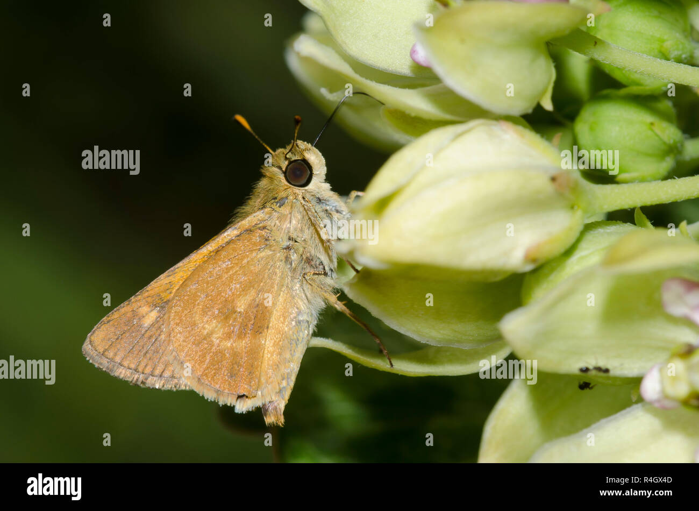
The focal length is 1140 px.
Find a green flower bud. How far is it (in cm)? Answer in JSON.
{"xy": [470, 202], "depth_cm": 7.0}
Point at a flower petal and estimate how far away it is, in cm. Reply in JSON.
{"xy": [421, 358], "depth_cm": 8.1}
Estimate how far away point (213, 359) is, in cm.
9.7
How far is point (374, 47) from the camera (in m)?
0.08
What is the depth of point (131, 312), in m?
0.10
